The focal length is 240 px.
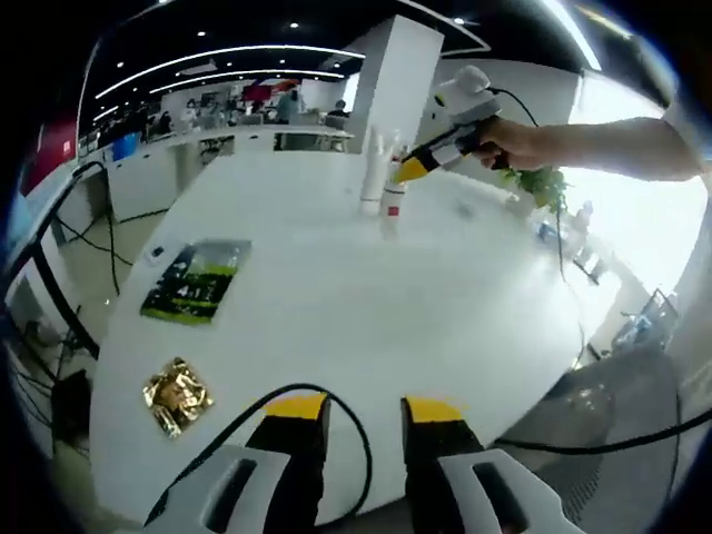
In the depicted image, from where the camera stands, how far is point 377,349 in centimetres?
22.7

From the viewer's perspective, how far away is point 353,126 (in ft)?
7.800

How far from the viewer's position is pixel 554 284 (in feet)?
1.463

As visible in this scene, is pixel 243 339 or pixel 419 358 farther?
pixel 419 358

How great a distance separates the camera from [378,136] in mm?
352

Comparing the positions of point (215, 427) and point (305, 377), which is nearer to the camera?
point (215, 427)

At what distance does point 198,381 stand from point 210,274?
0.481ft

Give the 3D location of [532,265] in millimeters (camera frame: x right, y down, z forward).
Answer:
(415, -63, 486)

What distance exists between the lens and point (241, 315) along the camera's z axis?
8.69 inches

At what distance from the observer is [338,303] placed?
0.264m

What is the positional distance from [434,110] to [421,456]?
3.752 meters

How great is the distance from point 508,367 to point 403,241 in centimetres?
26.6

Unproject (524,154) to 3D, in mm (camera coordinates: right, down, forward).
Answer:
(206, -178, 219)

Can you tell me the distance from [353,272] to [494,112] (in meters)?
0.284

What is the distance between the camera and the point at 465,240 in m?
0.474

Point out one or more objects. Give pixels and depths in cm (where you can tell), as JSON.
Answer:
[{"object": "gold wrapper", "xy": [177, 393], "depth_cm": 13.9}, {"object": "black cable", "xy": [245, 416]}]

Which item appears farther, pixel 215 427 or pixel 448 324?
pixel 448 324

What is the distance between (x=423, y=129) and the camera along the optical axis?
2852 millimetres
